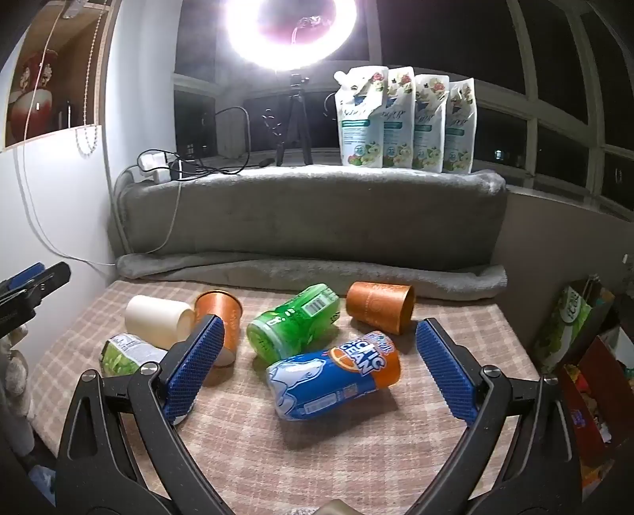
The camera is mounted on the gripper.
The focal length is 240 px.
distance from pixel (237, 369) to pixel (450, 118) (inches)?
Around 23.2 in, point to point.

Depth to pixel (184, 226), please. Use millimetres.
That's 450 mm.

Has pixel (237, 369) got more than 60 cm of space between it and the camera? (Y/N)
N.

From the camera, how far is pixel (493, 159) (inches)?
Approximately 37.7 in.

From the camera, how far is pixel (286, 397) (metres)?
0.182 m or so.

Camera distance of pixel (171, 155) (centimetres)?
Pixel (171, 155) sits about 47.4 cm away.

